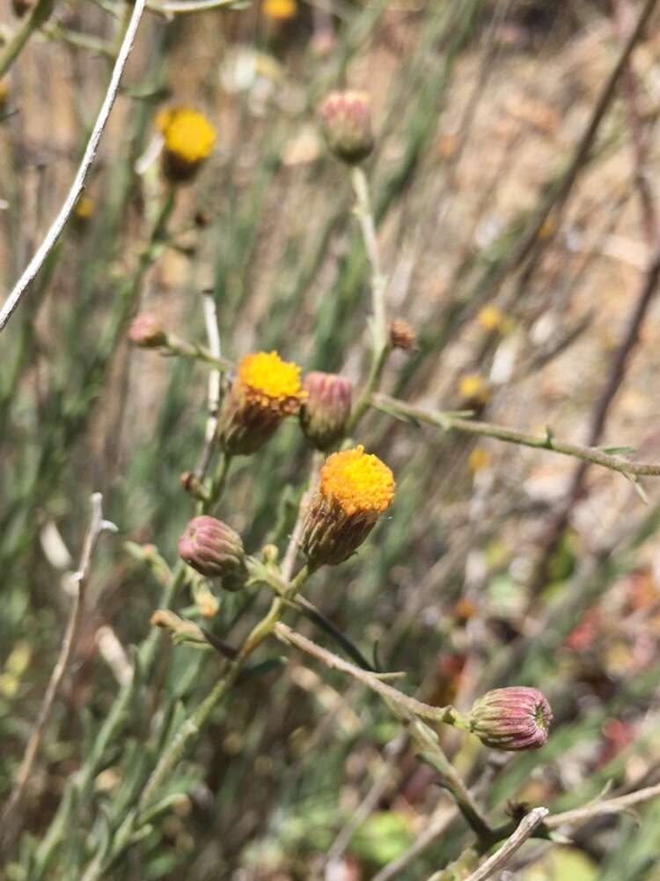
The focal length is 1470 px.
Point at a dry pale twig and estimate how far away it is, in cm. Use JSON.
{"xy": [211, 381], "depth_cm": 18.3}
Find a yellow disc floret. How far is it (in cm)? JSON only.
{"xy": [357, 482], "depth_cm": 14.3}
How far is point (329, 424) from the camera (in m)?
0.16
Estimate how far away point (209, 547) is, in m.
0.15
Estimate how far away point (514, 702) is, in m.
0.14
